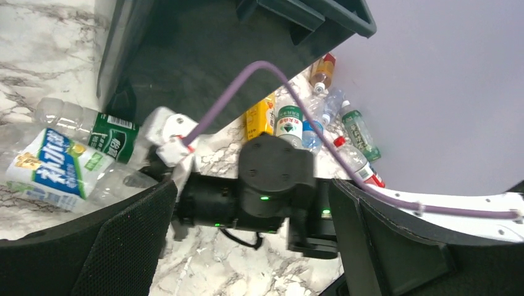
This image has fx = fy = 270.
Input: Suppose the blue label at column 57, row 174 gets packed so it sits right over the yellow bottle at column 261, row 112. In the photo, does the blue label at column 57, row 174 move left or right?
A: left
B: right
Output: B
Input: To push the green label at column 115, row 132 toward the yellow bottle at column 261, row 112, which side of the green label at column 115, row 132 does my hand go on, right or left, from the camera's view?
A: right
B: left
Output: B
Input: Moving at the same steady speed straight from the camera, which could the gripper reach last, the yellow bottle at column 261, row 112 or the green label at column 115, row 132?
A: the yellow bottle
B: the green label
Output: A
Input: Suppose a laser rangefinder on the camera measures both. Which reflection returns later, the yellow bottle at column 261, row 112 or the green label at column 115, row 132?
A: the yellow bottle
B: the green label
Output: A
